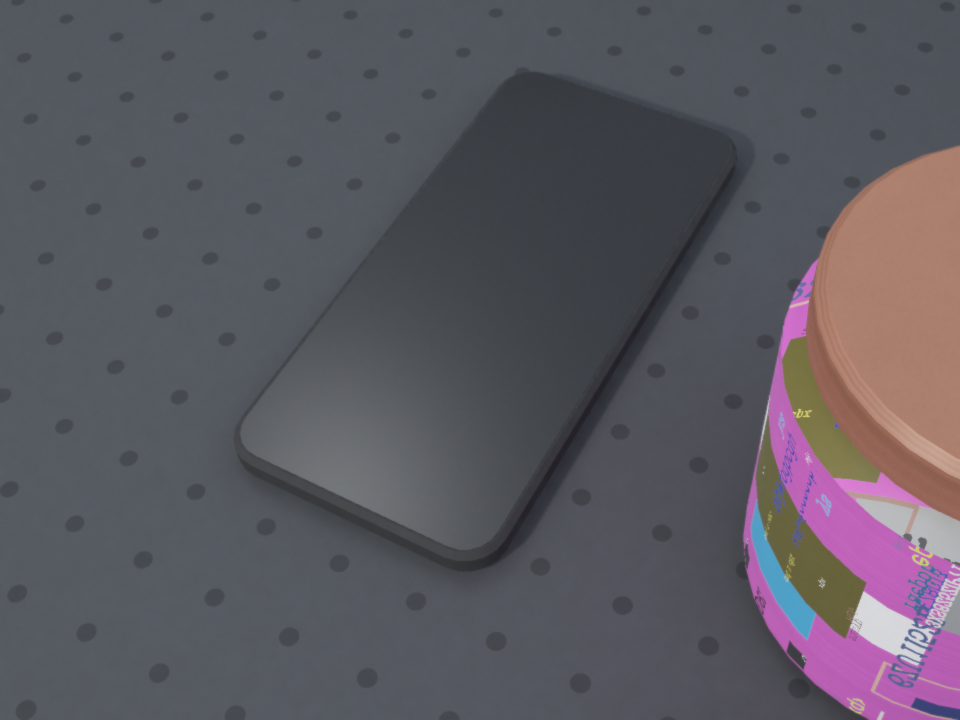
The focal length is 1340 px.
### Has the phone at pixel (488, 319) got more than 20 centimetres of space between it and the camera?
yes

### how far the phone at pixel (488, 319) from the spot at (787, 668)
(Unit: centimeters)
11.4

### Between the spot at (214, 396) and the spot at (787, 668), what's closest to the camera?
spot at (787, 668)

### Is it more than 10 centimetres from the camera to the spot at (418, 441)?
yes

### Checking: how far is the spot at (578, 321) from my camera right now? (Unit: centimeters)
34.4

